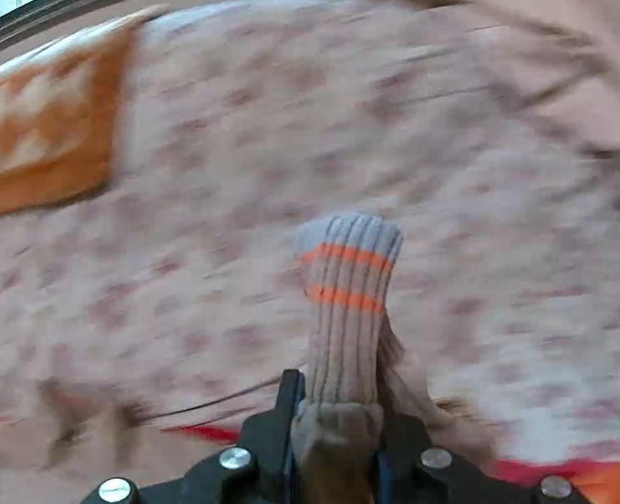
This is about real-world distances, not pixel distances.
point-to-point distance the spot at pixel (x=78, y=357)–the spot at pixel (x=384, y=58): 53.6 cm
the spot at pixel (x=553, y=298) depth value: 43.0 cm
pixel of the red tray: red tray not found
